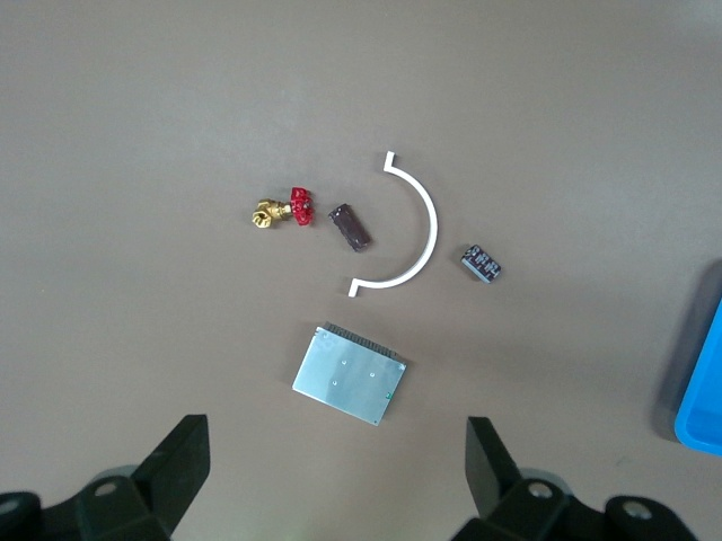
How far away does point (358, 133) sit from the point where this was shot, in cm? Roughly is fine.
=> 58
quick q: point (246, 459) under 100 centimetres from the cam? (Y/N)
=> Y
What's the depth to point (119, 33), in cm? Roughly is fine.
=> 58
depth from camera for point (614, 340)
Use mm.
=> 600
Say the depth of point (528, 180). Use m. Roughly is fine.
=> 0.57
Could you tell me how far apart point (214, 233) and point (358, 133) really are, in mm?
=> 243
